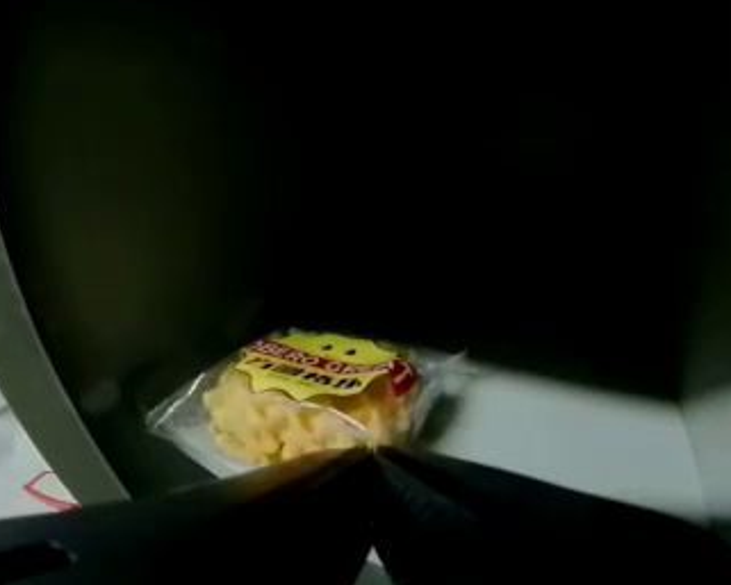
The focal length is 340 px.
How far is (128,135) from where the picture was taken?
15.1cm

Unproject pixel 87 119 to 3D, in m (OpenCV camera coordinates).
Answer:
(-0.136, -0.083, 0.130)

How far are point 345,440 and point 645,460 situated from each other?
0.431 feet

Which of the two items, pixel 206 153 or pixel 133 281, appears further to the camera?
pixel 206 153

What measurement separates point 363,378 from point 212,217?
145 mm

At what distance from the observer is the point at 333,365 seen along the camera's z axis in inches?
5.86

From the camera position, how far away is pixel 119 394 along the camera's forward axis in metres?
0.168

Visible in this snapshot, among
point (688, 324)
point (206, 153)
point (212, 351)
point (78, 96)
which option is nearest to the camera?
point (78, 96)

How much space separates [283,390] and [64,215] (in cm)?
13.4

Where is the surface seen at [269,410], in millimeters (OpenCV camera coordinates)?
(-40, 49, 137)

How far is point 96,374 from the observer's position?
0.513 ft

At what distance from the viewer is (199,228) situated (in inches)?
7.93

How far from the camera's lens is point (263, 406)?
138 mm

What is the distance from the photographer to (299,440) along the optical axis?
132 millimetres

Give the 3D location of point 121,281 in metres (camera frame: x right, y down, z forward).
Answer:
(-0.132, -0.005, 0.164)

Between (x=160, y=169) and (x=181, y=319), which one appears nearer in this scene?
(x=160, y=169)

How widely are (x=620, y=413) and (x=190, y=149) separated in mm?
278

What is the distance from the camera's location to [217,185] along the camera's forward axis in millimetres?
207

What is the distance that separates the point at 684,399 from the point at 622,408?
3.4 cm

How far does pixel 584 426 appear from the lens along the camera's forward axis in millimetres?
141

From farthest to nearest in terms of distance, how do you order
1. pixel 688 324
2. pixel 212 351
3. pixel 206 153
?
pixel 212 351
pixel 206 153
pixel 688 324

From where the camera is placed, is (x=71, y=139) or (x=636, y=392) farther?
(x=636, y=392)

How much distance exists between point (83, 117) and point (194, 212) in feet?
0.274
